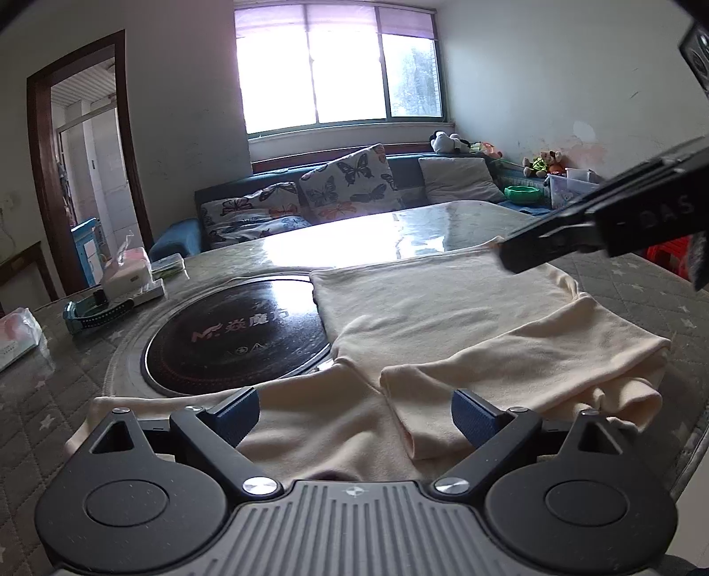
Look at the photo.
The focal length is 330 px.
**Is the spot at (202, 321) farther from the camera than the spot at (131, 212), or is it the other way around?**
the spot at (131, 212)

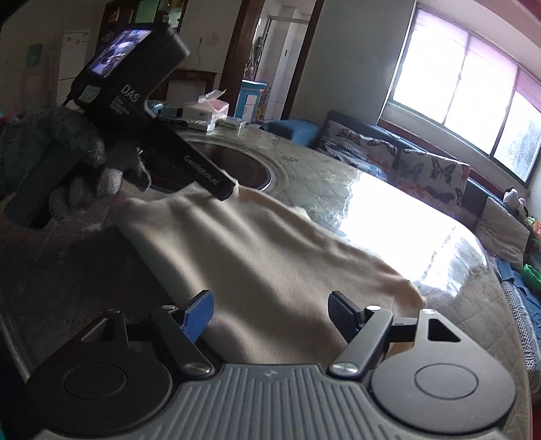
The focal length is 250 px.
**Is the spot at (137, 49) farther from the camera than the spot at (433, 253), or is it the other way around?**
the spot at (433, 253)

